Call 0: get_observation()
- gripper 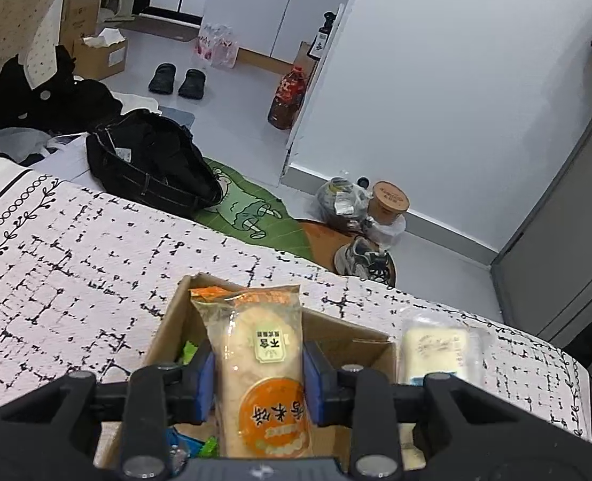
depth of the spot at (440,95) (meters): 1.2
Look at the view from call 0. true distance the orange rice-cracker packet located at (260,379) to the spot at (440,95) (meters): 1.2
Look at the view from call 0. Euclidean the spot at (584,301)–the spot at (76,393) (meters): 1.3
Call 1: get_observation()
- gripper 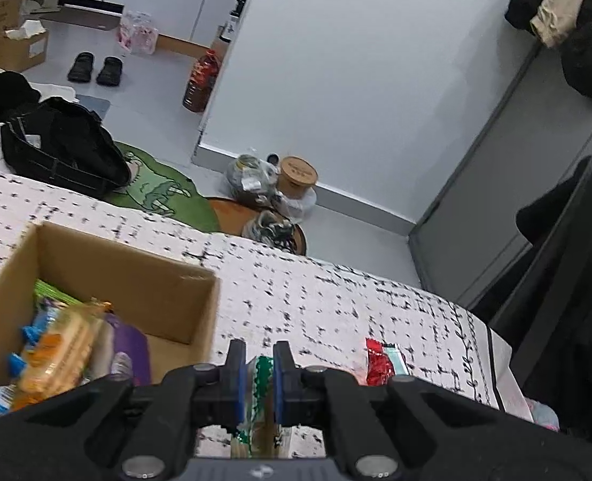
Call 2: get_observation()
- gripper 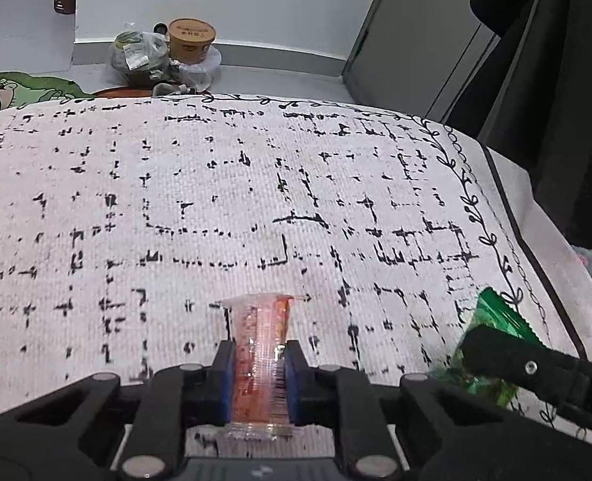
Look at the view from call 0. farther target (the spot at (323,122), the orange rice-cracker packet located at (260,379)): spot at (323,122)
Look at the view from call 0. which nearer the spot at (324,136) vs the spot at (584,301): spot at (584,301)
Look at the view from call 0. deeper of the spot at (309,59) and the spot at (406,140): spot at (309,59)
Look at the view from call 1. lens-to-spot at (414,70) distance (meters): 1.2
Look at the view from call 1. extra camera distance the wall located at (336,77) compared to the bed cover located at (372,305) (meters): 0.8
